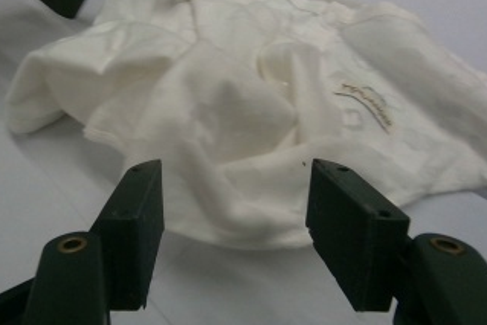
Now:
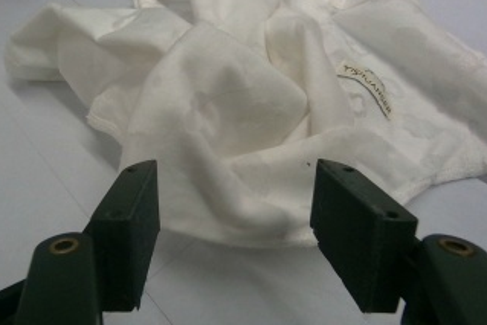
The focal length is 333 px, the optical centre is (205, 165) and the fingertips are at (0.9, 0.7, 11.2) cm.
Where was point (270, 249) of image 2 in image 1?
[261, 251]
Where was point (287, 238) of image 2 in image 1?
[276, 241]
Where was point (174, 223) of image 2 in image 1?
[172, 224]
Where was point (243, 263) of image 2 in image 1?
[237, 266]
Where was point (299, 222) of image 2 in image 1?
[287, 225]
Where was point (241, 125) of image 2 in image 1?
[236, 134]
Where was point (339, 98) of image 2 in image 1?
[324, 112]
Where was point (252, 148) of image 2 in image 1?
[245, 155]
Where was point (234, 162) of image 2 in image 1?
[227, 168]
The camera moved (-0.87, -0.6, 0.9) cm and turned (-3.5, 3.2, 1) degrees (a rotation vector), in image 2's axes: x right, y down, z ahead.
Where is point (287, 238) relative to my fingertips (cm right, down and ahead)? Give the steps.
Match in image 1: (276, 241)
Lens distortion: small
Without the rotation = (276, 241) rotated by (3.5, -3.2, -1) degrees = (257, 218)
Shift in x = 257 - 287 = -30 px
Pixels from centre = 257 - 205 = 52 px
Depth = (focal length × move right - pixels from centre × move ahead) / shift = (333 × (-0.87) - 52 × 0.9) / (-30) = (-289.71 - 46.8) / (-30) = -336.51 / (-30) = 11.2 cm
Right of the camera = (x - centre x) × depth / focal length = (287 - 205) × 11.2 / 333 = 2.8 cm
Down from the camera = (y - centre y) × depth / focal length = (238 - 165) × 11.2 / 333 = 2.5 cm
Offset = (right, down, depth) - fingertips = (2.8, 2.5, 11.2) - (0.9, 0.7, 11.2) = (1.9, 1.8, 0.0) cm
Between the fingers? maybe
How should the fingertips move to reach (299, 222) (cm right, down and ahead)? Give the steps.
Match in image 1: (287, 225)
Lens distortion: small
Without the rotation = (287, 225) rotated by (3.5, -3.2, -1) degrees = (268, 202)
Shift in x = 268 - 299 = -31 px
Pixels from centre = 268 - 205 = 63 px
Depth = (focal length × move right - pixels from centre × move ahead) / shift = (333 × (-0.87) - 63 × 0.9) / (-31) = (-289.71 - 56.7) / (-31) = -346.41 / (-31) = 11.2 cm
Right of the camera = (x - centre x) × depth / focal length = (299 - 205) × 11.2 / 333 = 3.2 cm
Down from the camera = (y - centre y) × depth / focal length = (222 - 165) × 11.2 / 333 = 1.9 cm
Offset = (right, down, depth) - fingertips = (3.2, 1.9, 11.2) - (0.9, 0.7, 11.2) = (2.3, 1.2, 0.0) cm
Between the fingers? maybe
